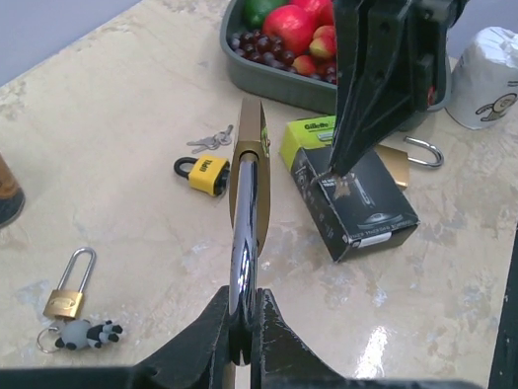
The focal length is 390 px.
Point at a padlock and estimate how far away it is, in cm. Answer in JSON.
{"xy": [65, 302], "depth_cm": 36.5}
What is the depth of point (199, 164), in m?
0.46
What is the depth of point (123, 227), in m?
0.43
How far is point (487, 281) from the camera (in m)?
0.48
